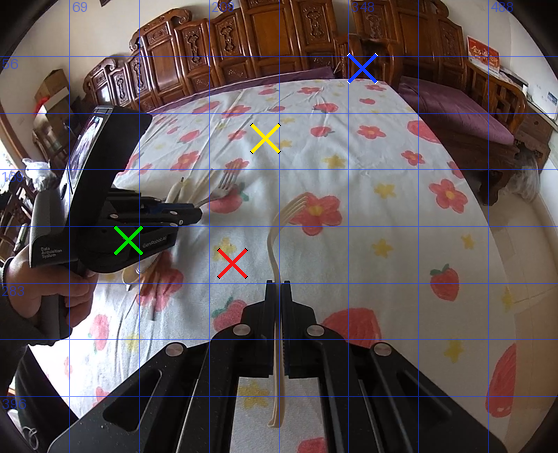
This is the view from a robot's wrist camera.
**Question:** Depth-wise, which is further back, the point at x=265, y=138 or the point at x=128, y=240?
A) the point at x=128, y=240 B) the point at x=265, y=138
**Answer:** B

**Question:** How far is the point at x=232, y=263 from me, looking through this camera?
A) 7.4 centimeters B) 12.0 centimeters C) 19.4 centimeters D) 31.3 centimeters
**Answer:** C

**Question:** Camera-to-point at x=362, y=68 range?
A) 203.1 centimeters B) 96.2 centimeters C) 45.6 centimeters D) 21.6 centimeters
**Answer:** C

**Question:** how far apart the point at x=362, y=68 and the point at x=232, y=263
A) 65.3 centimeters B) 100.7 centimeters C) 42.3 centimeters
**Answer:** A

